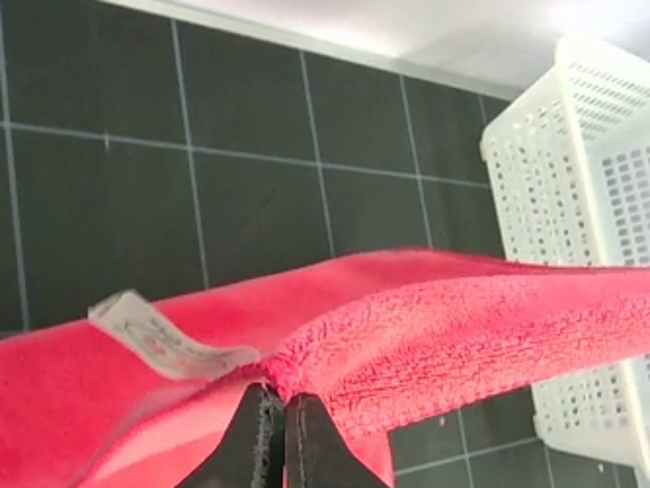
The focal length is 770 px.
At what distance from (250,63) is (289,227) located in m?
0.112

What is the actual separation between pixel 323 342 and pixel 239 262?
31.5 centimetres

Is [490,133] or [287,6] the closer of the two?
[287,6]

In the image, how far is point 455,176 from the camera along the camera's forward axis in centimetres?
63.9

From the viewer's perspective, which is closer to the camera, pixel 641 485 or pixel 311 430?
pixel 311 430

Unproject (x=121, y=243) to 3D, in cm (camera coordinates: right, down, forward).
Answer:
(-11.1, 0.0, 41.7)

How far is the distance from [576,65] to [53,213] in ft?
1.394

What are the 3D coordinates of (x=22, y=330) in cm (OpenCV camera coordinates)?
(-14.8, 4.2, 36.7)

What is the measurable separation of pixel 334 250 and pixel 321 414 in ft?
1.310

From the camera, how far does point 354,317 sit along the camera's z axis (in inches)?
6.50

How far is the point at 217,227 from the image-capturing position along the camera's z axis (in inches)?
18.23

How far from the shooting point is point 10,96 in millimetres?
397

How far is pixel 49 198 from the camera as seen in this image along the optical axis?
39.5 centimetres

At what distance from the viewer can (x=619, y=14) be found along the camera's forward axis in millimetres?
649

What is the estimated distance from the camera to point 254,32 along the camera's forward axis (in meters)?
0.527

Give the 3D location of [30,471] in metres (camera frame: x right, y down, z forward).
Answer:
(-0.126, 0.097, 0.316)

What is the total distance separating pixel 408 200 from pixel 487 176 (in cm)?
11.2

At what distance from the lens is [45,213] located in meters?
0.392

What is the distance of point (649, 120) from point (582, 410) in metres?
0.328

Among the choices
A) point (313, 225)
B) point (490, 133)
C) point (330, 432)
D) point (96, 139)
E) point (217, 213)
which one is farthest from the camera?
point (490, 133)

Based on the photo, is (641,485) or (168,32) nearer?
(168,32)

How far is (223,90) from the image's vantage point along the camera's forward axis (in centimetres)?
49.5

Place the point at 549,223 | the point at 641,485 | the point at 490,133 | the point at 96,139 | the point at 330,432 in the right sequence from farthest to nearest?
the point at 641,485
the point at 490,133
the point at 549,223
the point at 96,139
the point at 330,432
